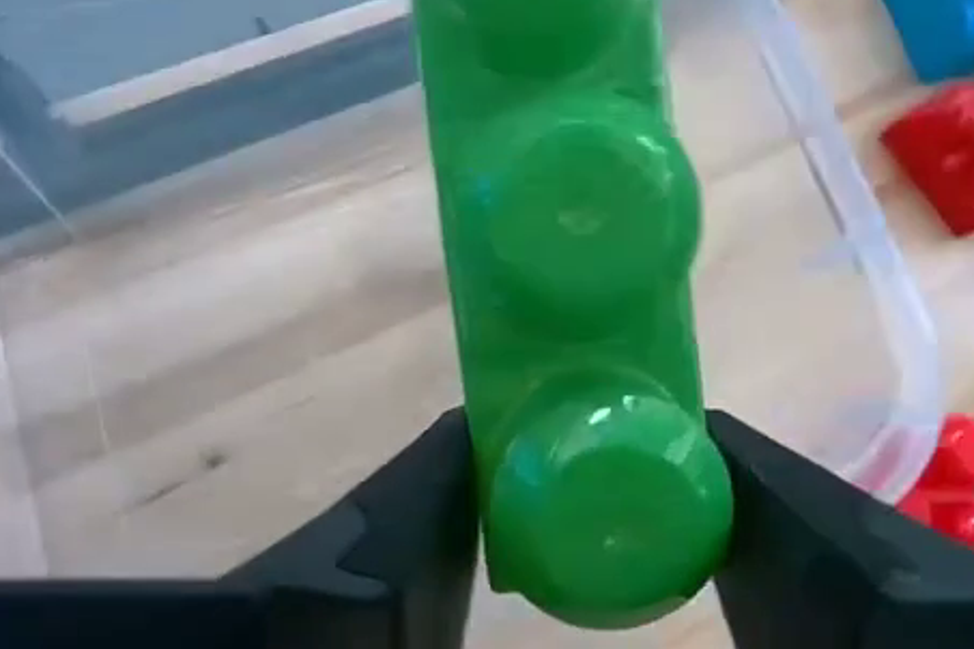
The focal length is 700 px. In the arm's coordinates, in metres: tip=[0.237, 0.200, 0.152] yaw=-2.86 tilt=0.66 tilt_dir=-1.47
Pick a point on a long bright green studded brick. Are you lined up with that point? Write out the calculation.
Long bright green studded brick: at (568, 211)
Going straight down, the gripper lands at: (593, 445)
Error right in the picture ≈ -0.009 m
Error up in the picture ≈ 0.021 m
Picture right, in the arm's axes = (cos(yaw), sin(yaw)) = (cos(-2.86), sin(-2.86)) = (-0.961, -0.278)
Picture up, in the arm's axes = (-sin(yaw), cos(yaw)) = (0.278, -0.961)
Move = error right × picture right + error up × picture up = -0.009 × (-0.961, -0.278) + 0.021 × (0.278, -0.961) = (0.014, -0.018) m
Target = tip + move = (0.237, 0.200) + (0.014, -0.018) = (0.251, 0.182) m
Distance to move = √(0.014² + (-0.018)²) = 0.023 m
Lined up (within 0.02 m)? 0.023 ≥ 0.02, so no
